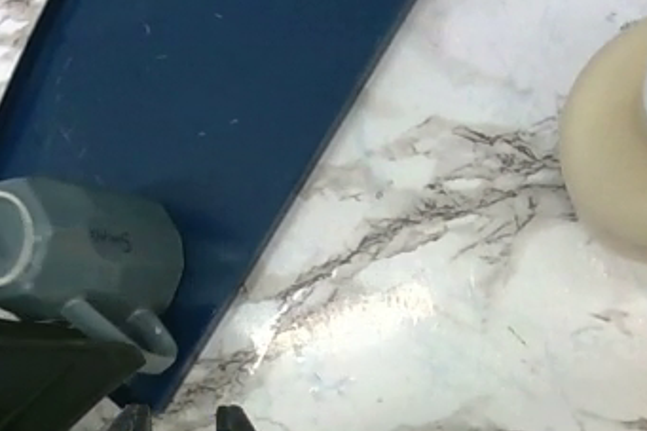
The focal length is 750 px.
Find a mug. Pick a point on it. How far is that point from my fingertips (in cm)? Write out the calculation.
Where the fingertips would meet: pixel (183, 421), depth ≈ 14.9 cm
Mug: pixel (84, 257), depth ≈ 36.9 cm
Forward = object depth - fingertip depth = 36.9 - 14.9 = 22.0 cm
Right of the fingertips ≈ -5.8 cm
Down from the fingertips ≈ -5.2 cm
Total distance = √(forward² + right² + down²) = √(22.0² + (-5.8)² + (-5.2)²) = 23.3 cm
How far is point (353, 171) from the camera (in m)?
0.396
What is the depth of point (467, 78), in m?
0.369
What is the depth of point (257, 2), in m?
0.421
